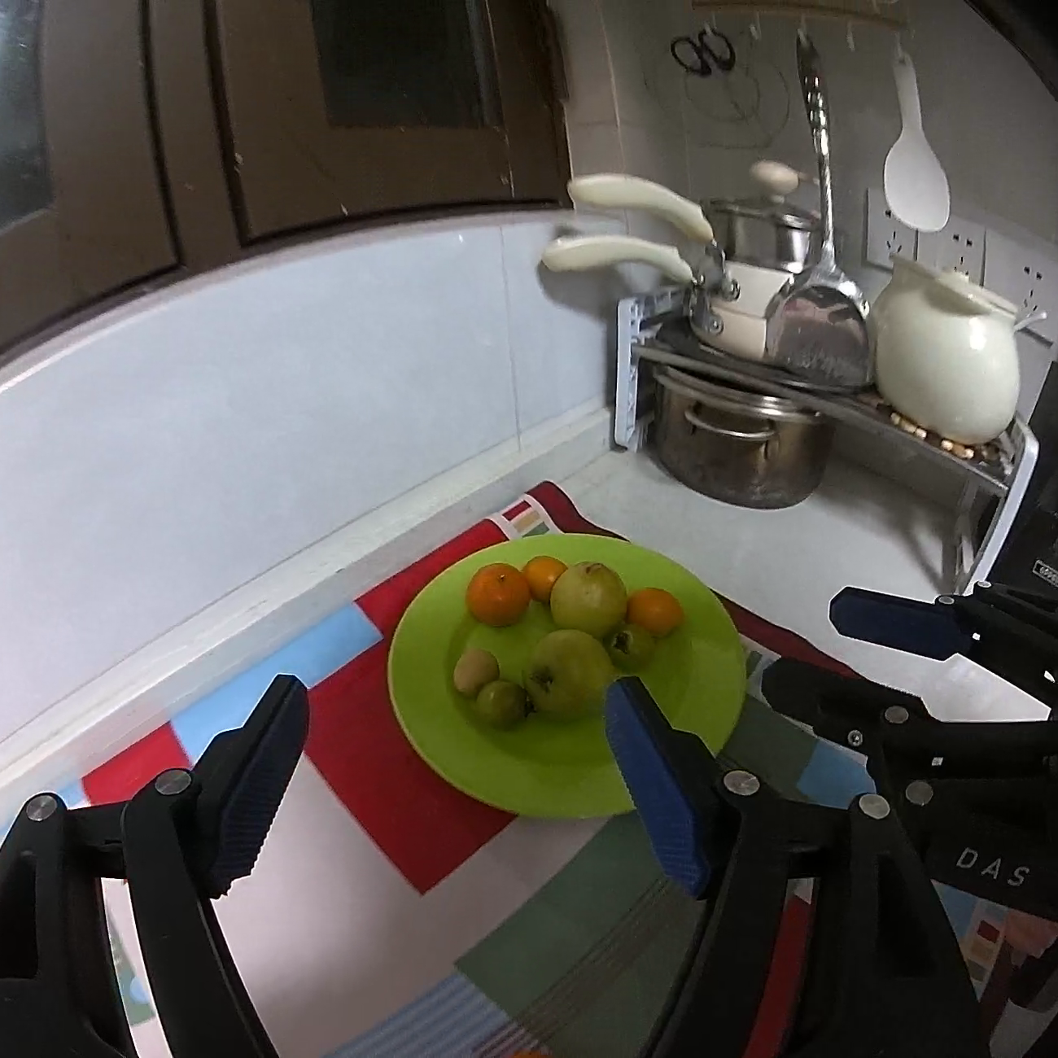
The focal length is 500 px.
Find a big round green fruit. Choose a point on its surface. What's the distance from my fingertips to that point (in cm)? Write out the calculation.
Where the fingertips would meet: at (456, 682), depth ≈ 13.1 cm
Big round green fruit: at (586, 601), depth ≈ 28.8 cm
Forward = object depth - fingertip depth = 28.8 - 13.1 = 15.7 cm
Right of the fingertips ≈ 7.7 cm
Down from the fingertips ≈ -0.6 cm
Straight-line distance = √(forward² + right² + down²) = √(15.7² + 7.7² + (-0.6)²) = 17.5 cm
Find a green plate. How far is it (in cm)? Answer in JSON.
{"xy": [545, 766], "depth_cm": 24.5}
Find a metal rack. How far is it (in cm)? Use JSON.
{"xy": [645, 343], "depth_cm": 41.9}
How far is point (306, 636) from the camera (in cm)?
33.0
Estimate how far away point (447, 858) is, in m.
0.219
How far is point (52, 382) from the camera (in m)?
0.178
